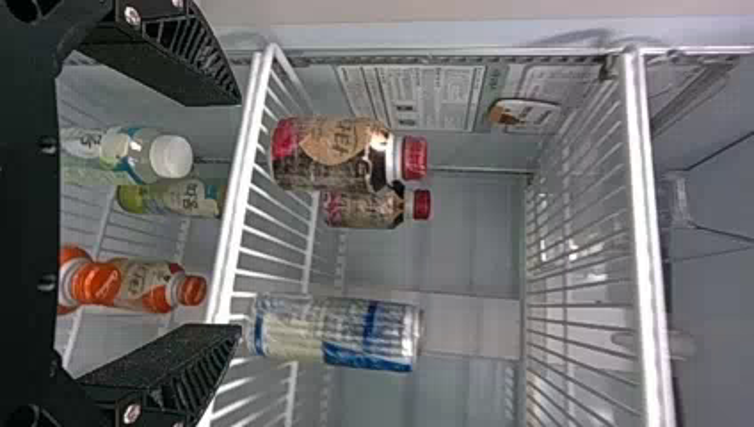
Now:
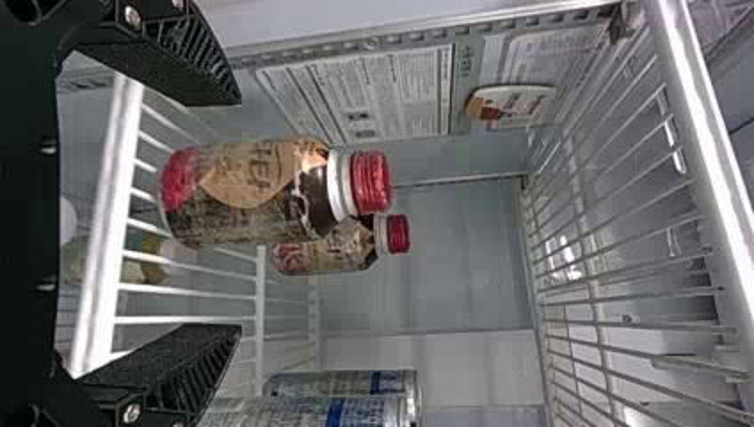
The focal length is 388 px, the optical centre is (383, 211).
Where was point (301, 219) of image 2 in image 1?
[365, 177]
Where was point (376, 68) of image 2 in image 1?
[426, 76]
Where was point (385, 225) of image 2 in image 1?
[412, 196]
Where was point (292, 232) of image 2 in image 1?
[357, 185]
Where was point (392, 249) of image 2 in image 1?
[415, 216]
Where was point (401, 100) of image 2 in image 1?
[440, 101]
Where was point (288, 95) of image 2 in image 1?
[356, 86]
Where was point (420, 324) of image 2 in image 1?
[427, 285]
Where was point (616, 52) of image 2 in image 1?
[603, 87]
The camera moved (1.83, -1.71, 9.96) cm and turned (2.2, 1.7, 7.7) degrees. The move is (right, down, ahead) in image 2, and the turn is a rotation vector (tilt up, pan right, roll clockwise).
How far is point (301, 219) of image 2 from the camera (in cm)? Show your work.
Match in image 1: (365, 177)
Lens distortion: small
With the camera's turn undone = (365, 177) rotated by (-2.2, -1.7, -7.7) degrees = (350, 195)
Disparity in x = 350 − 301 = 49 px
Pixels from centre = 350 − 383 = -33 px
Depth = (focal length × move right − pixels from centre × move ahead) ÷ disparity = (388 × 1.83 − (-33) × 9.96) ÷ 49 = (710.04 − (-328.68)) ÷ 49 = 1038.72 ÷ 49 = 21.2 cm
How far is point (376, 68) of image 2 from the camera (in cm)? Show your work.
Match in image 1: (426, 76)
Lens distortion: small
With the camera's turn undone = (426, 76) rotated by (-2.2, -1.7, -7.7) degrees = (397, 89)
Disparity in x = 397 − 376 = 21 px
Pixels from centre = 397 − 383 = 14 px
Depth = (focal length × move right − pixels from centre × move ahead) ÷ disparity = (388 × 1.83 − 14 × 9.96) ÷ 21 = (710.04 − 139.44) ÷ 21 = 570.6 ÷ 21 = 27.2 cm
